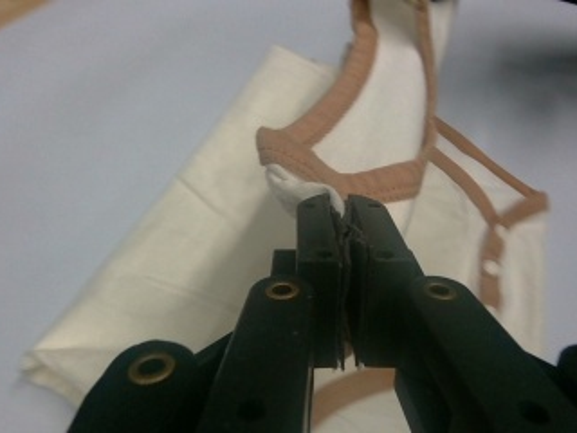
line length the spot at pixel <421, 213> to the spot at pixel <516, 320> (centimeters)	7.7
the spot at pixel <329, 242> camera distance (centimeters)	8.7
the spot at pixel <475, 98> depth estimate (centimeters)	30.9
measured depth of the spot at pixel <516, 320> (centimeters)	19.6
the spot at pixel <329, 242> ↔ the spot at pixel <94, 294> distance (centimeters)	16.4
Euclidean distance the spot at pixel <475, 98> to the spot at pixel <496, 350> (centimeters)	30.1
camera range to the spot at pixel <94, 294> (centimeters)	20.4
